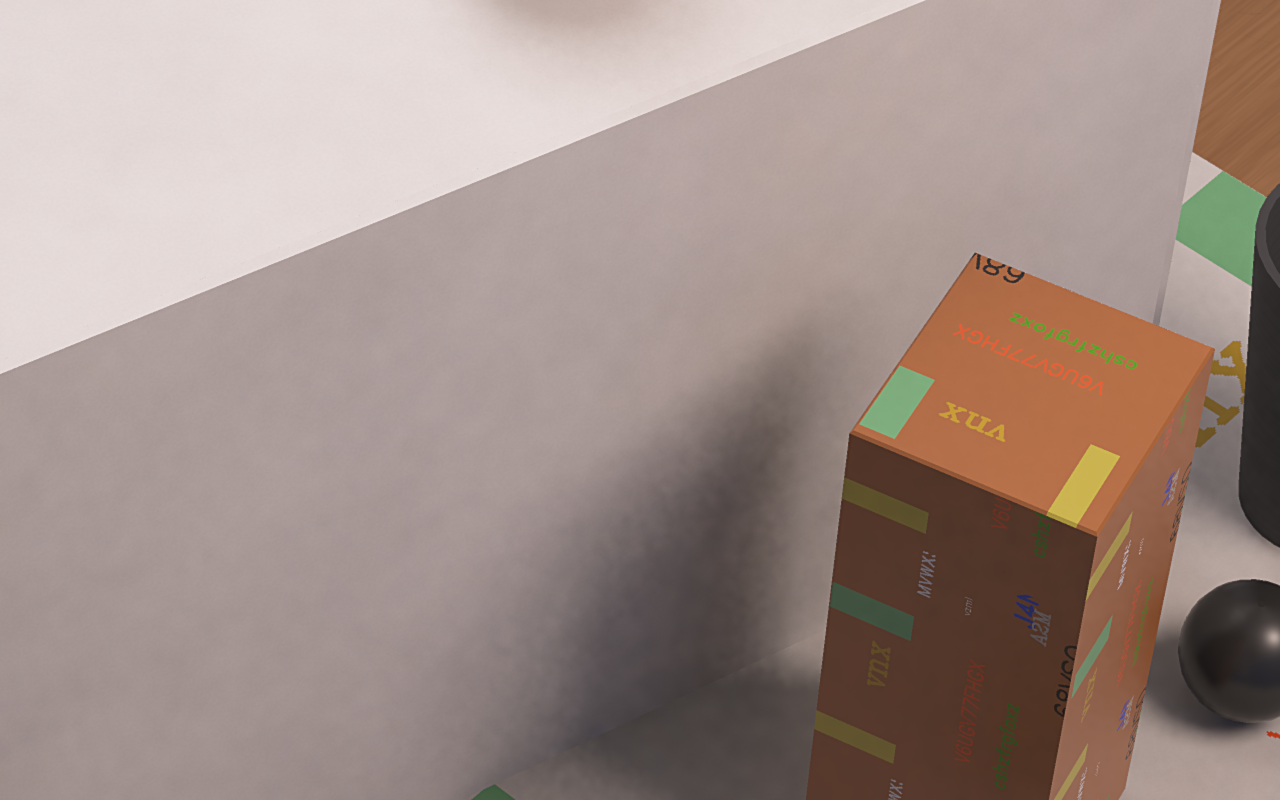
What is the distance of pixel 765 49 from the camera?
114.0cm

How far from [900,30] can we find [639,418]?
0.437 ft

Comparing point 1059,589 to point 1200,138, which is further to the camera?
point 1200,138

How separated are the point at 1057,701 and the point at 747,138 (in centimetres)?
17.0

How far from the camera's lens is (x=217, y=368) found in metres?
1.093

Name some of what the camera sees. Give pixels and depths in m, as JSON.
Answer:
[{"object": "box", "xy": [1005, 549], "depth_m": 1.134}]

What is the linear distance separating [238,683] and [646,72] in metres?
0.202

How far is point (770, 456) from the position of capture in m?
1.257

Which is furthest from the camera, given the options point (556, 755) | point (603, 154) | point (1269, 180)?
point (1269, 180)

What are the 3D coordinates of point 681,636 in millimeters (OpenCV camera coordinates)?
(12, 69, 1294)

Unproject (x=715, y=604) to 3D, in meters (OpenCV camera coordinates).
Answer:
(0.022, 0.060, 1.293)

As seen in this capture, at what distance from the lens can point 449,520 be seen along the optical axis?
1191 millimetres

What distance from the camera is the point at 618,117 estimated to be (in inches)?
44.08

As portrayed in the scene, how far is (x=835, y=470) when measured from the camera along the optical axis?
4.203ft

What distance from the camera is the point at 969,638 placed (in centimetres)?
116.5

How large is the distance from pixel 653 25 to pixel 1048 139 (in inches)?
5.59

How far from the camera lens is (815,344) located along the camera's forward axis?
1.232 metres

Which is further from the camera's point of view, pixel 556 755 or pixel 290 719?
pixel 556 755
